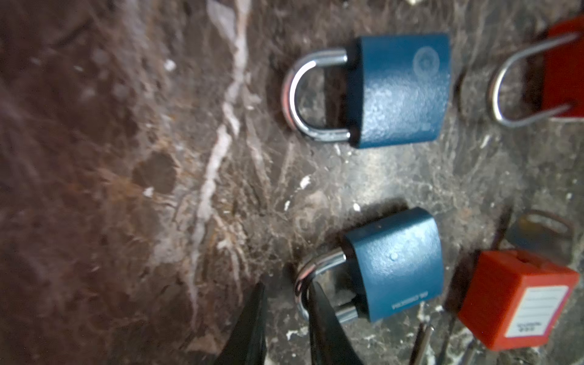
Compute the real length of the blue padlock seen at <398, 78>.
[1] 63 mm
[2] 34 mm
1
Distance of the blue padlock seen at <398, 78> from the lens?
[1] 73 mm
[2] 50 mm
1
